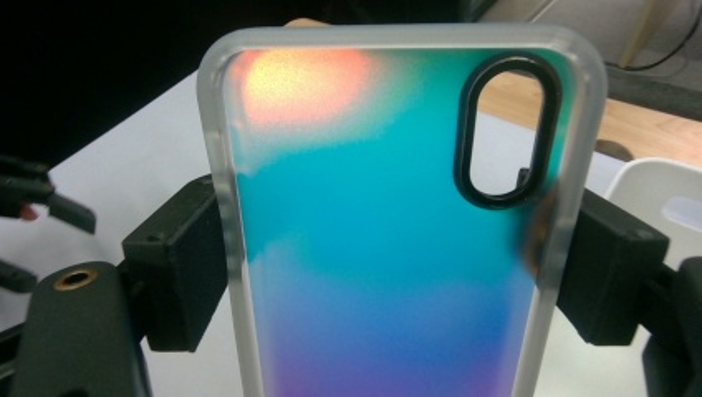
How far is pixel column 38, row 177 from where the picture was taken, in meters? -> 0.299 m.
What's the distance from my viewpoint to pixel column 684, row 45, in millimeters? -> 1368 mm.
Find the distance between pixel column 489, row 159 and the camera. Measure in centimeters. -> 34.3 cm.
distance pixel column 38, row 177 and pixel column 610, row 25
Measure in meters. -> 1.937 m.
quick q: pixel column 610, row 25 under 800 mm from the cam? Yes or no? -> No.
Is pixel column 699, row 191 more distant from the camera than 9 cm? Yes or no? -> Yes.
